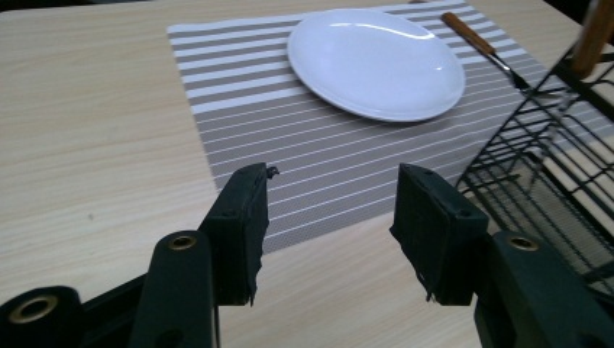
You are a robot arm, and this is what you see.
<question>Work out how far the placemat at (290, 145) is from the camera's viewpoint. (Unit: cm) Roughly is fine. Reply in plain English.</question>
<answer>Seen from the camera, the placemat at (290, 145) lies at a depth of 29 cm.</answer>
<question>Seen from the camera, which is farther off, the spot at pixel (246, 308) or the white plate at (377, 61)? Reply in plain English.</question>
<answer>For the spot at pixel (246, 308) versus the white plate at (377, 61), the deeper object is the white plate at (377, 61).</answer>
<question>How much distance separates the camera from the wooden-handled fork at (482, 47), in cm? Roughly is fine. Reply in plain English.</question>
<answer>The z-distance from the camera to the wooden-handled fork at (482, 47) is 41 cm.</answer>
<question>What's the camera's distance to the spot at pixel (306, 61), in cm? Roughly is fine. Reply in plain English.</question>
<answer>The spot at pixel (306, 61) appears at a camera distance of 35 cm.</answer>
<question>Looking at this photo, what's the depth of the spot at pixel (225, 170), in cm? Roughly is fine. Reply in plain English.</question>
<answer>The spot at pixel (225, 170) is at a depth of 26 cm.</answer>
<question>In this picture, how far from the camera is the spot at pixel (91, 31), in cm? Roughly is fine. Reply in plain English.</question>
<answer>In camera coordinates, the spot at pixel (91, 31) has a depth of 35 cm.</answer>
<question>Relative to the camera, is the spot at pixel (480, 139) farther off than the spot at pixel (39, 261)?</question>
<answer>Yes</answer>
